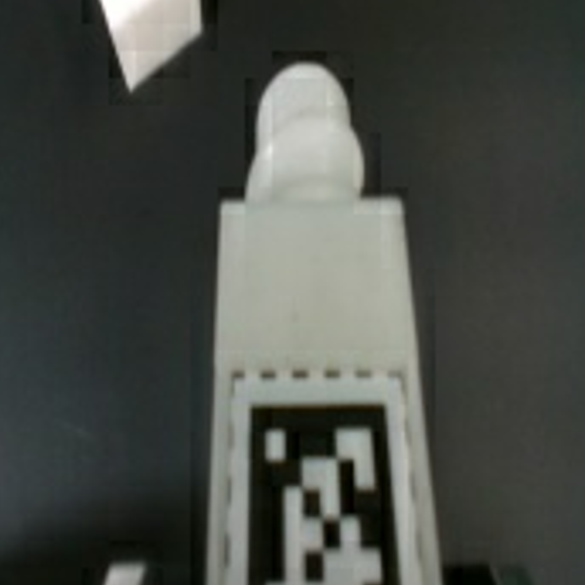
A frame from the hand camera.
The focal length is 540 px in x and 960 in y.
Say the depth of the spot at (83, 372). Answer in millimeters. 187
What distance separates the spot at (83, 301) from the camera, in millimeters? 189
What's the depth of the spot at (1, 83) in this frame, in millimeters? 193
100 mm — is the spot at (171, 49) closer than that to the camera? nope
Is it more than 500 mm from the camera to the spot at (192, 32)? nope
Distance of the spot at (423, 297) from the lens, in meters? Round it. 0.20
